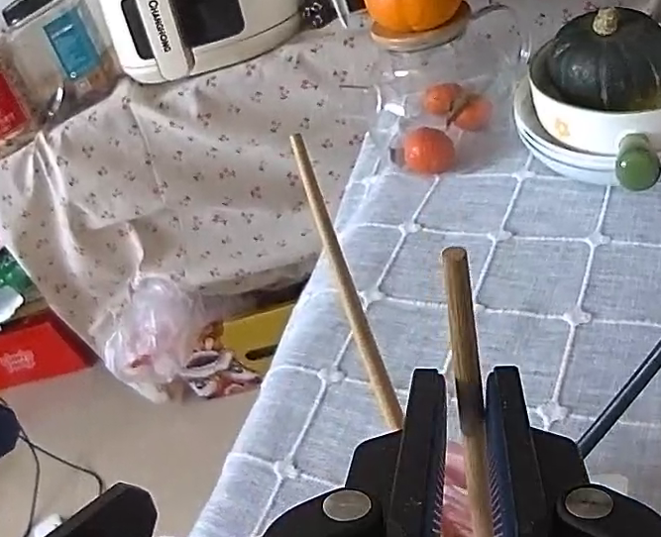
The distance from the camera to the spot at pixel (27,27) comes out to 61cm.
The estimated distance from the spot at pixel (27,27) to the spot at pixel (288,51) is 32cm.
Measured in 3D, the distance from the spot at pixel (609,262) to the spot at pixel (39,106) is 65cm.
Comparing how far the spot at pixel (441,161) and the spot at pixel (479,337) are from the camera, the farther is the spot at pixel (441,161).
